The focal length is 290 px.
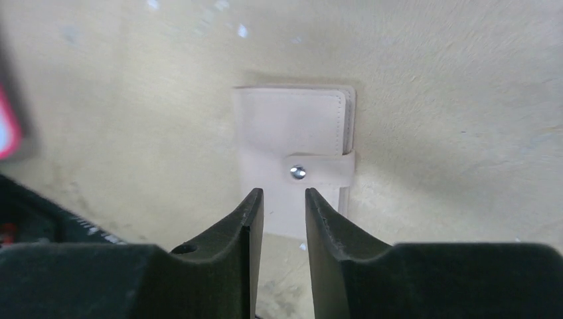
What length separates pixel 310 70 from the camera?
7.24 inches

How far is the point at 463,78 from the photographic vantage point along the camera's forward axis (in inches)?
6.36

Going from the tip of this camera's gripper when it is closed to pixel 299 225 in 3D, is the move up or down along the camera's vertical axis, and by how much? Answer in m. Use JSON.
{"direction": "down", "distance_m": 0.028}

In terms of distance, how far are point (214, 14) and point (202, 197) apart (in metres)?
0.140

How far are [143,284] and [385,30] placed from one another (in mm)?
175

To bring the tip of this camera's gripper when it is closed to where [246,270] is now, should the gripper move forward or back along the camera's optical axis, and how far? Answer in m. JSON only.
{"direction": "back", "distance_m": 0.055}

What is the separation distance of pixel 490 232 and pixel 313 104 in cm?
14.2

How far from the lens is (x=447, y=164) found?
0.179m

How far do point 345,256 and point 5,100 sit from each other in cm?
33.8

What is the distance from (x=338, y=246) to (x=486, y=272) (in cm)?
4.5

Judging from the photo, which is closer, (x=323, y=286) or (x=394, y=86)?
(x=323, y=286)

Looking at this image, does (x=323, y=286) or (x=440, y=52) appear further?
(x=440, y=52)

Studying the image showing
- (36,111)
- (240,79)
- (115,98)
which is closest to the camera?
(240,79)

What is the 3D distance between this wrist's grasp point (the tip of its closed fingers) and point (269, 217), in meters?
0.063

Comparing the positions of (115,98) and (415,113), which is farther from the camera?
(115,98)

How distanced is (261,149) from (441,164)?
116 mm

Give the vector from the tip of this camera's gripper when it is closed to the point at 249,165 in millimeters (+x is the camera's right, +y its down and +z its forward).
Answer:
(-24, -15, 50)

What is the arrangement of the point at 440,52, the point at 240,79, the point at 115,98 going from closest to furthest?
the point at 440,52 → the point at 240,79 → the point at 115,98

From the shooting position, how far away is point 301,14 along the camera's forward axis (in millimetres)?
175

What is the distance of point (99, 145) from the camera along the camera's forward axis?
258 mm

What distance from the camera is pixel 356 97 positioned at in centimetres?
18.2

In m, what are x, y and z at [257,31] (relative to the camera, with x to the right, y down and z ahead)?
(-0.019, -0.086, 0.185)

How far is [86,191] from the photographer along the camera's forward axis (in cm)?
28.3

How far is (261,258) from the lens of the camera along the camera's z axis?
247 millimetres

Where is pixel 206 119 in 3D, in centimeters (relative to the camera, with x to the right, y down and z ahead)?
(-6.0, -3.4, 21.7)

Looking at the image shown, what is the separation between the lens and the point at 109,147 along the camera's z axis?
0.837 feet

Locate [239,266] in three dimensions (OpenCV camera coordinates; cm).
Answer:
(-1.4, 2.9, 8.2)
